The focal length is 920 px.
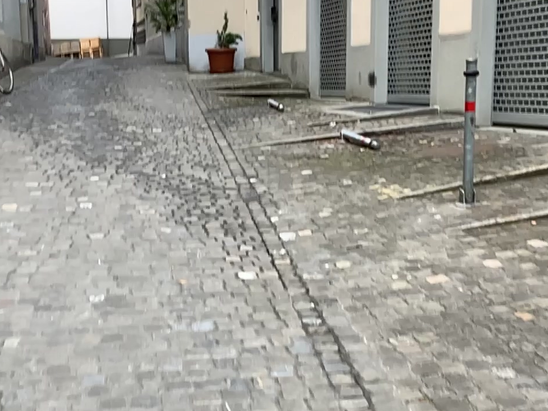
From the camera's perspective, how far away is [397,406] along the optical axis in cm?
306

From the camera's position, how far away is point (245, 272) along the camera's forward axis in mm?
4495

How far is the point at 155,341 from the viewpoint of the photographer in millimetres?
3576

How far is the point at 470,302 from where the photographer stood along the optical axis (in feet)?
13.3

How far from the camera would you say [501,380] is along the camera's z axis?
3275mm

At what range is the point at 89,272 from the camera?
447 centimetres

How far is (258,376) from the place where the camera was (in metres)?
3.28

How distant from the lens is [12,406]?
2993mm
